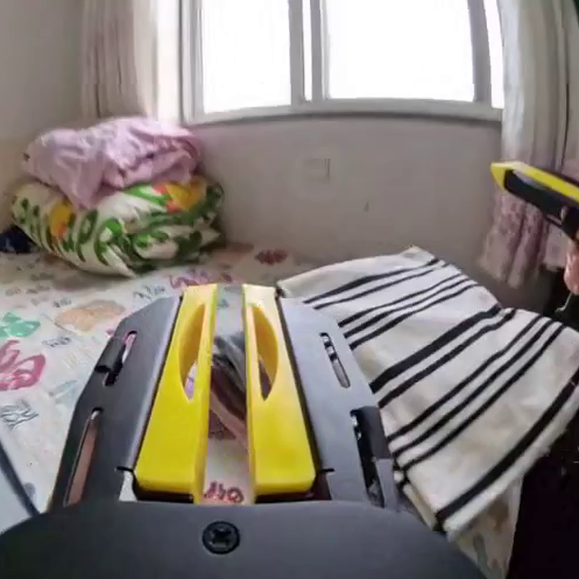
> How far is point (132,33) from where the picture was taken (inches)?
around 52.2 inches
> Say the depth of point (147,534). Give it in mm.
around 44 millimeters
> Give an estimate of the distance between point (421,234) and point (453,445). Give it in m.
around 1.000 meters
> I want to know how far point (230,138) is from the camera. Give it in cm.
around 141.1 centimeters
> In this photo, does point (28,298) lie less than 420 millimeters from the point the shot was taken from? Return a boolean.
false
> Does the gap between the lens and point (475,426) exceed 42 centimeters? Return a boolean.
false
